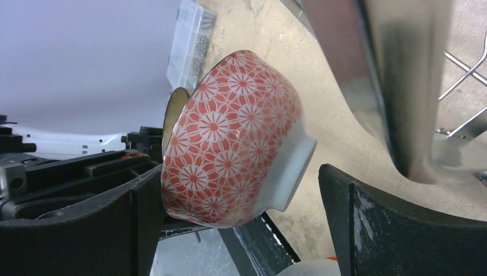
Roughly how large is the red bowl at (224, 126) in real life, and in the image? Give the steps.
Actual size ~ 9.2 cm
Edge pixels: (191, 222), (287, 78)
Size in the image = sqrt((287 - 191)**2 + (222 - 78)**2) = 173 px
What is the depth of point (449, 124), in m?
0.18
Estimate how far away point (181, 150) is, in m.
0.11
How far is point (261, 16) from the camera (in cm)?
38.3
